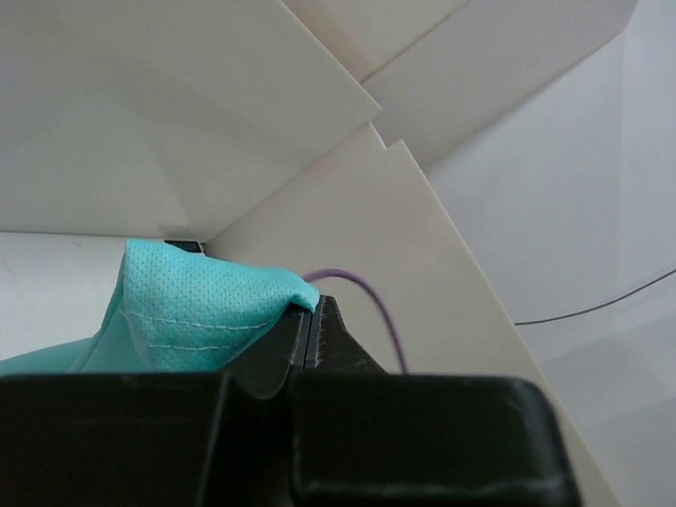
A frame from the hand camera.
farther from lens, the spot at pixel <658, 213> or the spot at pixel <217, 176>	the spot at pixel <658, 213>
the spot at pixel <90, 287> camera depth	72.1 cm
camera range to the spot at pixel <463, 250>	82.7 cm
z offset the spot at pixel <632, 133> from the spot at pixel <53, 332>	64.3 cm
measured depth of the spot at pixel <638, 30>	127.4 cm
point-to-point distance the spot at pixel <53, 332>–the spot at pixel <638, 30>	173.0 cm
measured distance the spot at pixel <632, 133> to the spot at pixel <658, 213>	26.1 cm
